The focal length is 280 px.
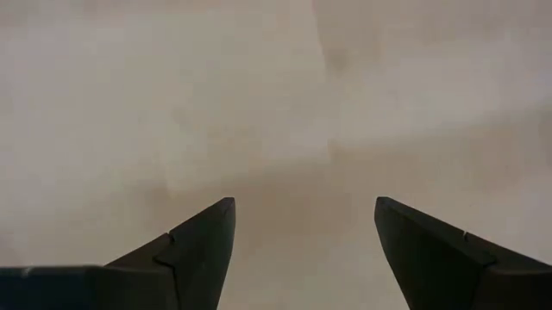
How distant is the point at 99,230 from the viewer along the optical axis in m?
0.139

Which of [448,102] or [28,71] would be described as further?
[448,102]

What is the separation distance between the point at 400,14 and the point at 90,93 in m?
0.177

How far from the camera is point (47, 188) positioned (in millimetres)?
135

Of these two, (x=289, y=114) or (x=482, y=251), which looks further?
(x=289, y=114)

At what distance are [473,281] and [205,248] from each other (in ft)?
0.208

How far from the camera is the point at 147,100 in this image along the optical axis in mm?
141

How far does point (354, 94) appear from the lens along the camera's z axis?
0.535ft

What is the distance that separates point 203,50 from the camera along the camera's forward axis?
5.73 inches

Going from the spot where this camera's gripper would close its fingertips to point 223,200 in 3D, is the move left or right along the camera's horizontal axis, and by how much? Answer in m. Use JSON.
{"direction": "left", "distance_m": 0.030}

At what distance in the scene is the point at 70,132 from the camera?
0.444 feet

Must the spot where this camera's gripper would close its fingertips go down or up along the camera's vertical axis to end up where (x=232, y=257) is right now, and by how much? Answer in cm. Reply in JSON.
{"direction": "down", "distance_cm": 3.5}

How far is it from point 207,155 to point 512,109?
0.200m

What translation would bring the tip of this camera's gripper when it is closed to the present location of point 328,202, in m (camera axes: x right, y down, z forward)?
(0.019, 0.007, 0.053)

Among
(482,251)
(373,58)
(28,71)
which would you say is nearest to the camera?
(482,251)

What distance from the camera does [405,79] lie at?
0.169 meters

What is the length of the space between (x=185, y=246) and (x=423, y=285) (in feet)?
0.212

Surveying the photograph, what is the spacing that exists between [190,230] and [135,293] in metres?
0.030

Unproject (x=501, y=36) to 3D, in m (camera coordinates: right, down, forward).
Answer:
(0.146, -0.080, 0.181)

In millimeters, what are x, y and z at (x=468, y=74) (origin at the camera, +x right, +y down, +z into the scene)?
(122, -54, 177)

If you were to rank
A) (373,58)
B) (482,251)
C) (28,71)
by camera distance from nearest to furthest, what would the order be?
1. (482,251)
2. (28,71)
3. (373,58)

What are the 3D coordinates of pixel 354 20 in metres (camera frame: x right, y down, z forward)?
(0.044, -0.080, 0.161)

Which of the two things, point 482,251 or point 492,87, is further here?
point 492,87

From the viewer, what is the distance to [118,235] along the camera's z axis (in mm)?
141

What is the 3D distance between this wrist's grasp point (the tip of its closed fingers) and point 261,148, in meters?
0.054

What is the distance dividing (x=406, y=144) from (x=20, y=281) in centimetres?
17.7

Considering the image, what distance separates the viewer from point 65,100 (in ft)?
0.440
